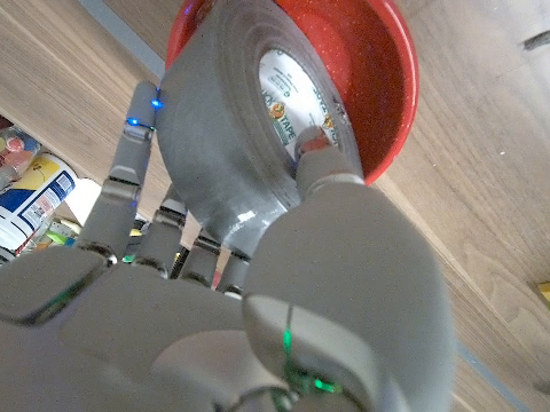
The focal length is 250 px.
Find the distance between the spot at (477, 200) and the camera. 9.6 inches.
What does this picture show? A grey robotic hand is holding a roll of silver duct tape over a red bowl on a wooden surface.
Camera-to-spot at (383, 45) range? 5.8 inches.
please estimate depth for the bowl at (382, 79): 6.5 inches.
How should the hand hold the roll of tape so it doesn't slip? Grip it firmly, thumb inside the core.
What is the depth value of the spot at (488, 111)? 7.6 inches.
